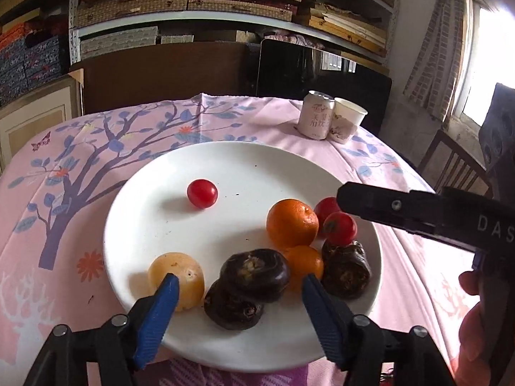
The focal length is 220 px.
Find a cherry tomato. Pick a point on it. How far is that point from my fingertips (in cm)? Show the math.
Where the fingertips would meet: pixel (239, 279), depth ~ 13.1 cm
Cherry tomato: pixel (202, 193), depth ~ 20.7 cm
Ahead = object depth - fingertip depth = 20.7 - 13.1 = 7.6 cm
Right of the fingertips ~ -3.5 cm
Down from the fingertips ~ -6.2 cm
Total distance = sqrt(ahead**2 + right**2 + down**2) = sqrt(7.6**2 + (-3.5)**2 + (-6.2)**2) = 10.4 cm
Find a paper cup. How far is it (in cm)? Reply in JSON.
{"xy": [347, 119], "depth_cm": 35.7}
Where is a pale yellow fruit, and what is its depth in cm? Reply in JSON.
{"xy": [188, 284], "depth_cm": 13.6}
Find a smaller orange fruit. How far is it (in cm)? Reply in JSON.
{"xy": [306, 264], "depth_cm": 15.5}
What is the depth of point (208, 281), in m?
0.172
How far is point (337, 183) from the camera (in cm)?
24.1
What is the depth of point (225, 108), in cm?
43.7
